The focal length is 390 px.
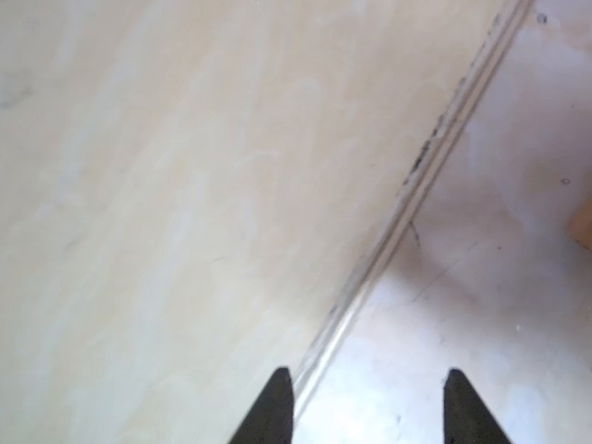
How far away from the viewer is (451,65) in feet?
0.392

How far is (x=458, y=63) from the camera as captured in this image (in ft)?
0.390

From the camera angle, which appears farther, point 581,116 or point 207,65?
point 207,65

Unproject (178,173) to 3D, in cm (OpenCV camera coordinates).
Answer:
(-4.3, -1.8, 15.6)

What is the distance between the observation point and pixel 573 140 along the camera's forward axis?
112mm

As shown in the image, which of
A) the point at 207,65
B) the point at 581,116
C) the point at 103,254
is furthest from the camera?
the point at 103,254

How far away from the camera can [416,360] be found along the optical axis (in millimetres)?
137

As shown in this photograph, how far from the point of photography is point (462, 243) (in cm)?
12.8

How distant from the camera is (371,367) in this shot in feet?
0.468

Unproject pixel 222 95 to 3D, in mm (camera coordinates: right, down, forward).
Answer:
(-26, -45, 147)

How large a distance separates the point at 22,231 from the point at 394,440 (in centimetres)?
16.6

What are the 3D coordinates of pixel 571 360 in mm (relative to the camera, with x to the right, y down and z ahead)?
(90, 42, 120)

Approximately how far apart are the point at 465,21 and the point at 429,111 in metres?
0.030

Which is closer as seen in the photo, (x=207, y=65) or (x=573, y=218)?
(x=573, y=218)

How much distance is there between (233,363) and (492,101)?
4.97 inches

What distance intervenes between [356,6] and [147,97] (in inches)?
3.40

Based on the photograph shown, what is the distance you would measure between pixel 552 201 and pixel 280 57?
0.343 feet

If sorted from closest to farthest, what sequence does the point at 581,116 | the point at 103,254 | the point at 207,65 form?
the point at 581,116 < the point at 207,65 < the point at 103,254

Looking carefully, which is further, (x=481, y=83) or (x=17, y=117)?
(x=17, y=117)

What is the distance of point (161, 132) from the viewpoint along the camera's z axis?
0.157m

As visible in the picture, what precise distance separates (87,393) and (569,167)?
0.641ft

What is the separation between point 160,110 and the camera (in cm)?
15.7

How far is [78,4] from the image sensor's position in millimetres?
167
